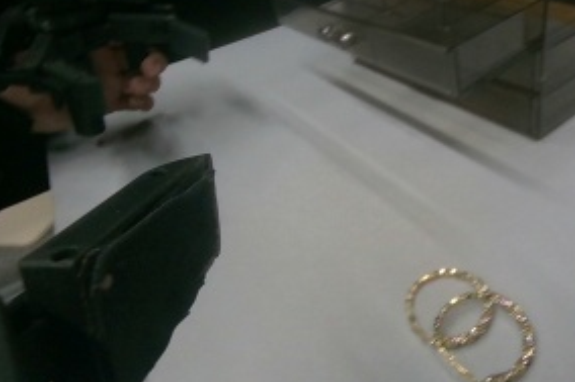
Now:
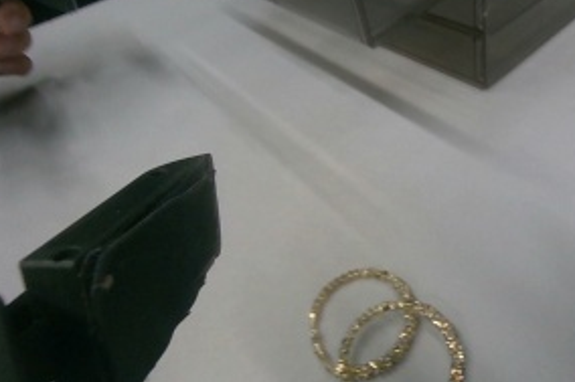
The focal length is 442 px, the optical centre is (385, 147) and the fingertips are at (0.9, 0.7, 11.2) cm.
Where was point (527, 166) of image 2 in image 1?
out of view
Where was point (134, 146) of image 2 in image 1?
[240, 170]
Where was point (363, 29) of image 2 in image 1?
[456, 85]
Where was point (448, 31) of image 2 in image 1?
[508, 92]
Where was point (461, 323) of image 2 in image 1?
[529, 312]
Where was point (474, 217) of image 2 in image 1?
[535, 236]
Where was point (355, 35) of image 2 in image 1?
[445, 90]
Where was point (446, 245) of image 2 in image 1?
[513, 255]
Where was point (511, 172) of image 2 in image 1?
[563, 204]
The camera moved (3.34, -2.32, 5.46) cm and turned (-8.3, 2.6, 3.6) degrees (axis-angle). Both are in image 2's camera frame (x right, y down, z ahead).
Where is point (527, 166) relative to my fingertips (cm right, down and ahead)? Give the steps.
Match in image 1: out of view, so can't triangulate
Estimated depth ≈ 21.5 cm
Right of the camera = (x - centre x) · depth / focal length = (527 - 385) · 21.5 / 442 = 6.9 cm
Down from the camera = (y - centre y) · depth / focal length = (166 - 147) · 21.5 / 442 = 0.9 cm
Offset = (right, down, depth) - fingertips = (6.9, 0.9, 21.5) - (0.9, 0.7, 11.2) = (6.0, 0.2, 10.3) cm
Between the fingers? no
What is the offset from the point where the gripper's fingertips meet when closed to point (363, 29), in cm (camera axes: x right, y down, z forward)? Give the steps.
Match in image 1: (456, 85)
Lens distortion: small
Without the rotation = (456, 85) rotated by (8.3, -2.6, -3.6) degrees = (431, 15)
Shift in x = 431 - 363 = 68 px
Pixels from centre = 431 - 385 = 46 px
Depth = (focal length · move right - pixels from centre · move ahead) / shift = (442 · 3.34 - 46 · 5.46) / 68 = (1476.28 - 251.16) / 68 = 1225.12 / 68 = 18.0 cm
Right of the camera = (x - centre x) · depth / focal length = (363 - 385) · 18.0 / 442 = -0.9 cm
Down from the camera = (y - centre y) · depth / focal length = (29 - 147) · 18.0 / 442 = -4.8 cm
Offset = (right, down, depth) - fingertips = (-0.9, -4.8, 18.0) - (0.9, 0.7, 11.2) = (-1.8, -5.5, 6.8) cm
Between the fingers? no
